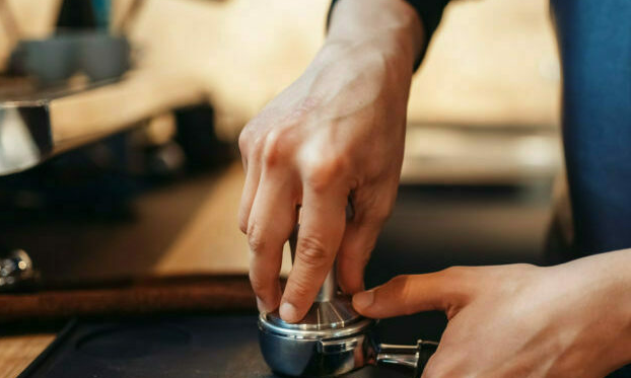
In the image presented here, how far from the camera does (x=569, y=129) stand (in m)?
0.68

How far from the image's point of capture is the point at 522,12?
1.40m

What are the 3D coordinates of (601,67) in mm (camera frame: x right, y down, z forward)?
(254, -109, 640)

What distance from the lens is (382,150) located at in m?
0.51

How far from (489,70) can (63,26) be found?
2.50 ft

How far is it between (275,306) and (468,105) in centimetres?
105

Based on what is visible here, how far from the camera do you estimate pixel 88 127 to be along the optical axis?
29.3 inches

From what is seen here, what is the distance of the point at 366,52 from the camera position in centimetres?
56

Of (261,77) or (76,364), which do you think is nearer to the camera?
(76,364)

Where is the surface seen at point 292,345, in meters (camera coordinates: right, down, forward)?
(-0.01, 0.09, 0.45)

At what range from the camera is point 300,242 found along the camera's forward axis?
458 mm

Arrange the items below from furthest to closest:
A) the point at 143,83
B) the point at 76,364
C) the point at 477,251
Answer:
1. the point at 477,251
2. the point at 143,83
3. the point at 76,364

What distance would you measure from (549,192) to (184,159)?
2.07ft

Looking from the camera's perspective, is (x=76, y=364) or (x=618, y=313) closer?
(x=618, y=313)

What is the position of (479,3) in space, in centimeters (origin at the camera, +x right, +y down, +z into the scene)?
(31, -35, 140)

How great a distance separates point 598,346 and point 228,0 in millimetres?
1140

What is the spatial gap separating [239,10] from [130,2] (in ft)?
0.68

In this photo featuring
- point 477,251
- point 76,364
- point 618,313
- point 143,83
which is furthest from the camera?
point 477,251

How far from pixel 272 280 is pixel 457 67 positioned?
105 centimetres

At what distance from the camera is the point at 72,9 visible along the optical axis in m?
1.16

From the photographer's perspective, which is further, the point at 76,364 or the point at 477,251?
the point at 477,251

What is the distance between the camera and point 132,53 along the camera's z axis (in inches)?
42.8

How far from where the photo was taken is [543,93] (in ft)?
4.66
